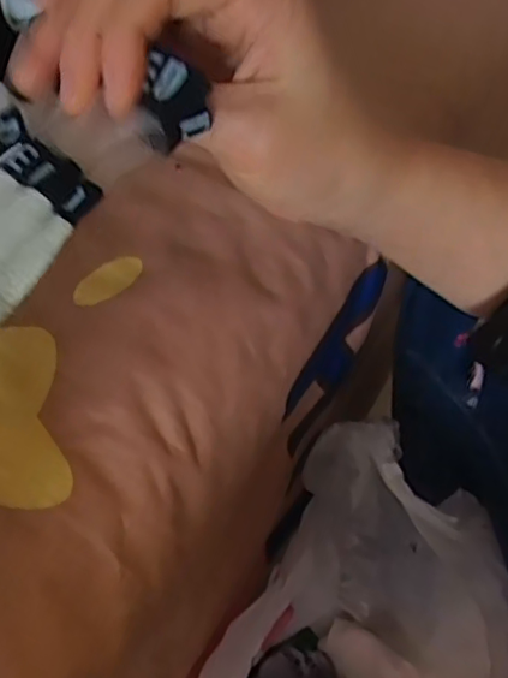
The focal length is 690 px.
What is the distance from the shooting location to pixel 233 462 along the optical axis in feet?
1.068

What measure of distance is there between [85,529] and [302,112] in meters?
0.173

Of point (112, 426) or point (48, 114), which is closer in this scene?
point (48, 114)

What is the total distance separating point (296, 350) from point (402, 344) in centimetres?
10.8

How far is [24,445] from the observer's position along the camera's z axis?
0.269 metres

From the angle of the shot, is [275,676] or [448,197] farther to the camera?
[275,676]

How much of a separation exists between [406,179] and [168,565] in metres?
0.185

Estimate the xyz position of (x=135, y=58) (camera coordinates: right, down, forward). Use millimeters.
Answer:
(-37, -85, 215)

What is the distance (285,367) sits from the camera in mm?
347

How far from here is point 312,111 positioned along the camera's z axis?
24.4 centimetres

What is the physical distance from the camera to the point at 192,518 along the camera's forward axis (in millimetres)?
304

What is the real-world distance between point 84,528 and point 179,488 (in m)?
0.047

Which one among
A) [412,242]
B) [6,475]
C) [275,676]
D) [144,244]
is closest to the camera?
[6,475]

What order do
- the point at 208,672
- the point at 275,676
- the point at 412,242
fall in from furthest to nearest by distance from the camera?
the point at 275,676 → the point at 208,672 → the point at 412,242

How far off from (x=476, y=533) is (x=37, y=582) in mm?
296

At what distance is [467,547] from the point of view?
44.8 cm

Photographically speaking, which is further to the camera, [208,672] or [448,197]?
[208,672]

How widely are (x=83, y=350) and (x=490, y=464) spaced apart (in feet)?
0.819

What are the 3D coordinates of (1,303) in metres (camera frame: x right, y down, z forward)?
(-0.075, -0.010, 0.200)

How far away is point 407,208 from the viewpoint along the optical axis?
0.922 ft

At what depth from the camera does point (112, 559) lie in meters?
0.267

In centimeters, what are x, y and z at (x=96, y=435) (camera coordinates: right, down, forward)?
(-6.5, 4.0, 27.9)

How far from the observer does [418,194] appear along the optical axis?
278 millimetres
